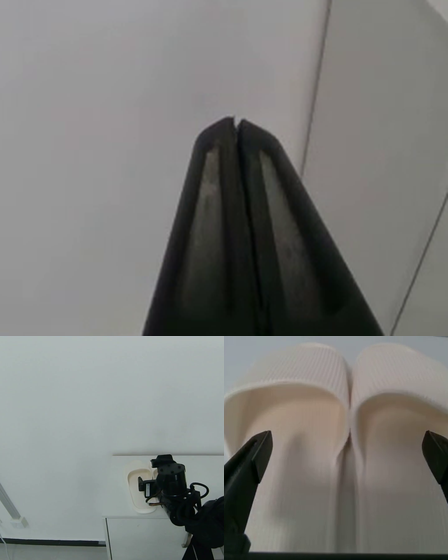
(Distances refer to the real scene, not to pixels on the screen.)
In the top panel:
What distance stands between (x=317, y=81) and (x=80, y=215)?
12.77 inches

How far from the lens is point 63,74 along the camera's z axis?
574 mm

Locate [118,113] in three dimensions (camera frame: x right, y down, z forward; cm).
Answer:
(-11.5, -5.9, 61.3)

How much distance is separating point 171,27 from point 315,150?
211 millimetres

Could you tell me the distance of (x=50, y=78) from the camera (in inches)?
22.54

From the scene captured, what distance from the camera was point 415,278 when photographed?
1.420 ft

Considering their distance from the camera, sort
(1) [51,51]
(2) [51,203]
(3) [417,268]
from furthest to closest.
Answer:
(2) [51,203] > (1) [51,51] > (3) [417,268]

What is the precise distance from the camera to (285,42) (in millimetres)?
589

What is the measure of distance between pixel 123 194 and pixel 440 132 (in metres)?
0.41

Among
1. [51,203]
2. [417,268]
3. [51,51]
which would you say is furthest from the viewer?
[51,203]

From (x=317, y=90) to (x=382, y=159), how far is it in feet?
0.62

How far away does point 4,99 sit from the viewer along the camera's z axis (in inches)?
22.81

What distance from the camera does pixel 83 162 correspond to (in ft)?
2.12

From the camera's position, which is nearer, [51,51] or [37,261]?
[51,51]

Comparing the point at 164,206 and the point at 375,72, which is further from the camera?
the point at 164,206

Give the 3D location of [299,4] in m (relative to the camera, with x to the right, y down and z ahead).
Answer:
(0.073, -0.160, 0.565)

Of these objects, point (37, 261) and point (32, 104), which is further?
point (37, 261)

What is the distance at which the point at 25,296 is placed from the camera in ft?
2.54

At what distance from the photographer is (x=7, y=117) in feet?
1.95

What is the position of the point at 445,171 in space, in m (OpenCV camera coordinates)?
(0.137, 0.002, 0.362)

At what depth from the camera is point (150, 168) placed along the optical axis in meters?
0.67

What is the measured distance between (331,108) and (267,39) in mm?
94

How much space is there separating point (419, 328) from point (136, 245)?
0.38 meters
